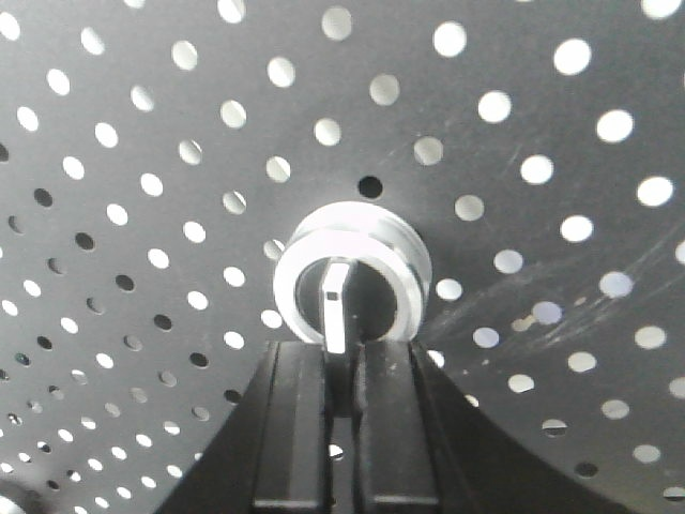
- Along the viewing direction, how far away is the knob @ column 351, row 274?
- 4.5 inches
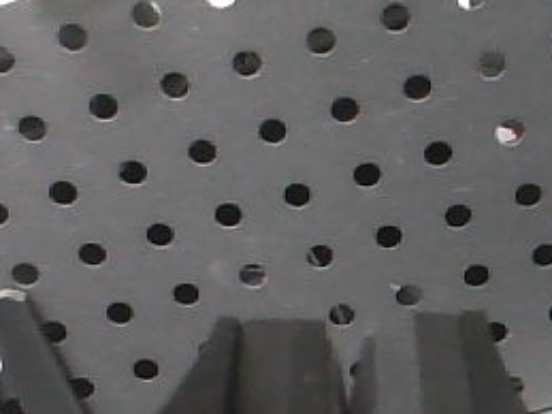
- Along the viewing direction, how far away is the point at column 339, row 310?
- 9.5 inches
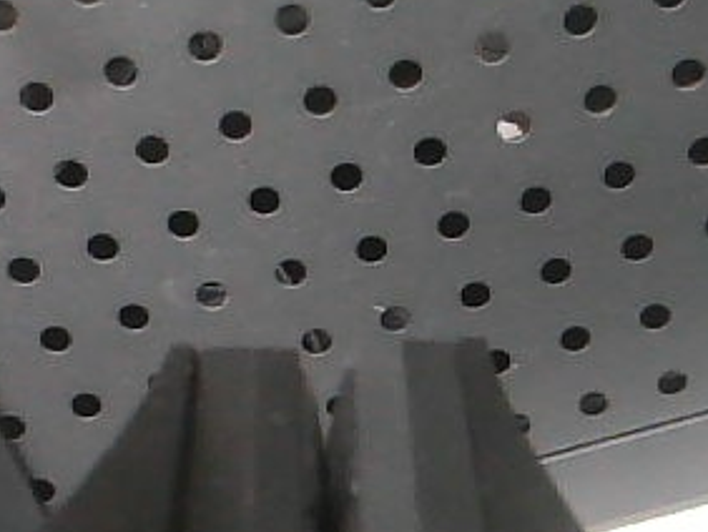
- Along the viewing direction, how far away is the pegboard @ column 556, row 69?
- 8.4 inches
